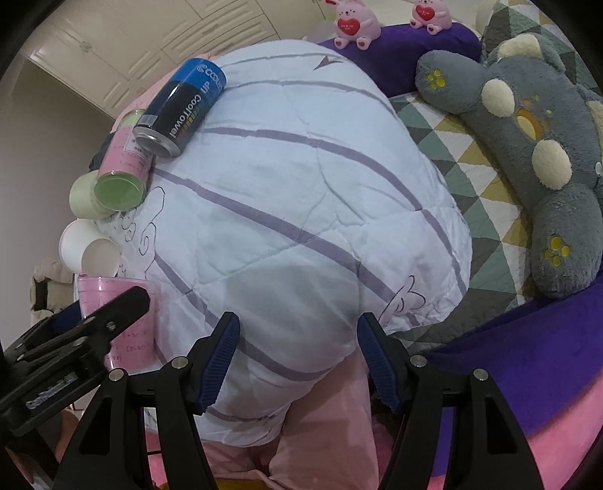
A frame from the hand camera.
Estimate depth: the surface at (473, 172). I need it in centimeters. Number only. 37.1
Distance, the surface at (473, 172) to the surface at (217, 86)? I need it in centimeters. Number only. 50.0
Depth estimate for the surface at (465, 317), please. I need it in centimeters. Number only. 32.0
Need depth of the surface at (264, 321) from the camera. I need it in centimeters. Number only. 11.8
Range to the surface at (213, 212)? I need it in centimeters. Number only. 15.1
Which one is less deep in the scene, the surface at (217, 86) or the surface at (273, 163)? surface at (273, 163)
